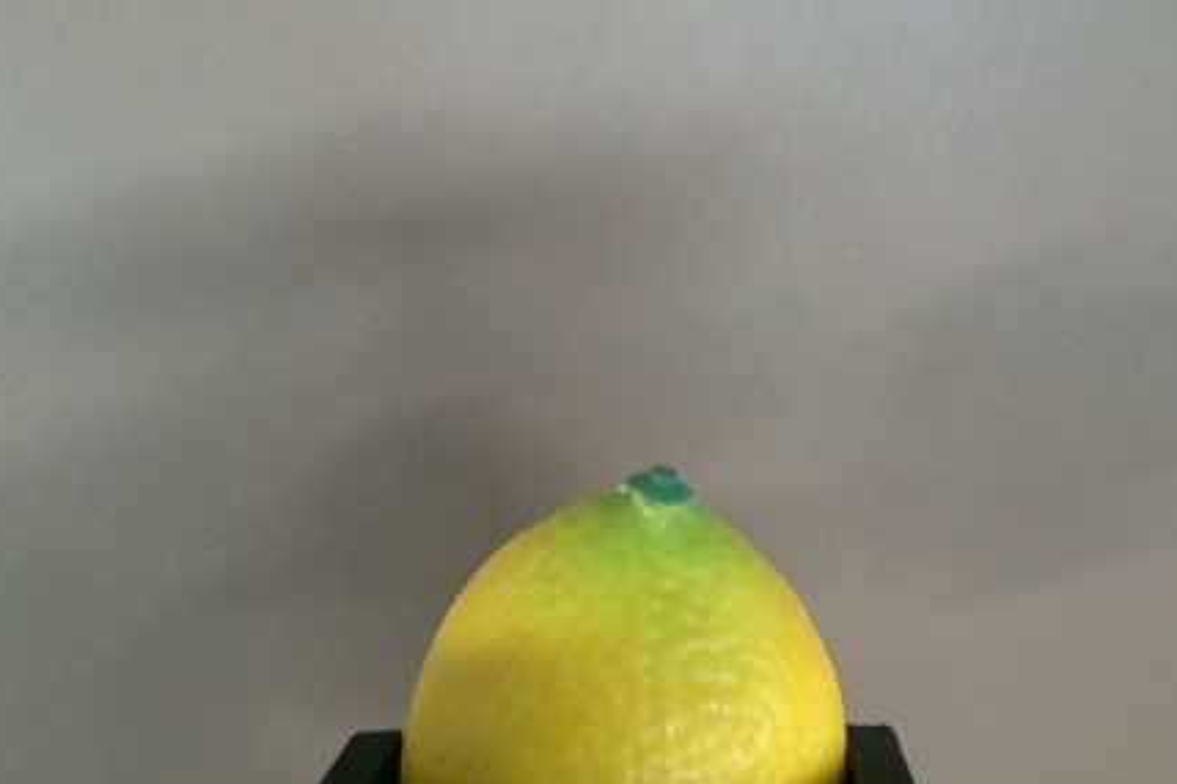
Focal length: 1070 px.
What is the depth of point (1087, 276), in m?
0.255
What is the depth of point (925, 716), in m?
0.286
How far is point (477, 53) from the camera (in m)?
0.234
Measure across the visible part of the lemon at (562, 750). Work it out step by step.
Real size ≈ 5.8 cm
Endpoints: (405, 750), (842, 750)
Size in pixels = 842 - 405 = 437 px
